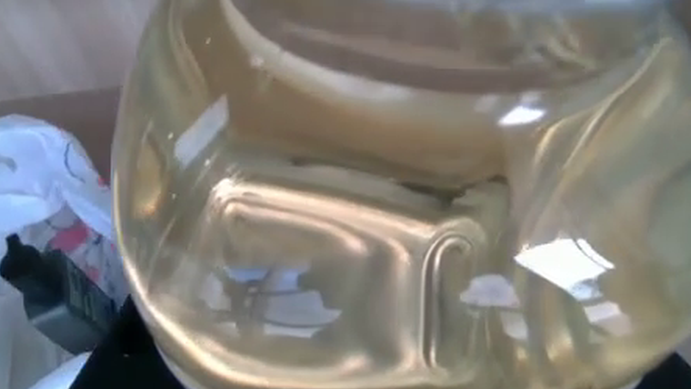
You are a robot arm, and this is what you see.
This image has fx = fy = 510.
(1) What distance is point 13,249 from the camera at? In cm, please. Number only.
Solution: 37.1
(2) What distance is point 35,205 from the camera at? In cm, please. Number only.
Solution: 51.8
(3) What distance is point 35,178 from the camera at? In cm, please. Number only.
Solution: 50.5
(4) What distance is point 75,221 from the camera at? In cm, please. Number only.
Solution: 54.1
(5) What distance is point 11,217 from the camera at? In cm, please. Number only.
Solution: 51.6
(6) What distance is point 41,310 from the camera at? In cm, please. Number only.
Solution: 37.6
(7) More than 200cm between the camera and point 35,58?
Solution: no
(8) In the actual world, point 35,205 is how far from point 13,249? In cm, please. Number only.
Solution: 16.8
